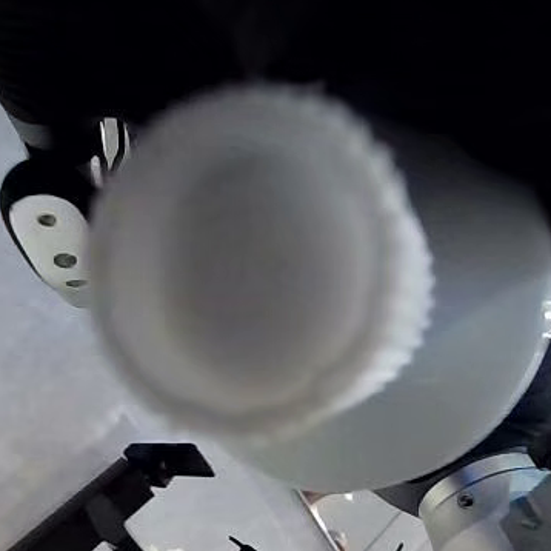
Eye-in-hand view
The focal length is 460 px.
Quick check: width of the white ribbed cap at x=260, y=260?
Roughly 4 cm.
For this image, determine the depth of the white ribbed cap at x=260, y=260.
6 cm, roughly.
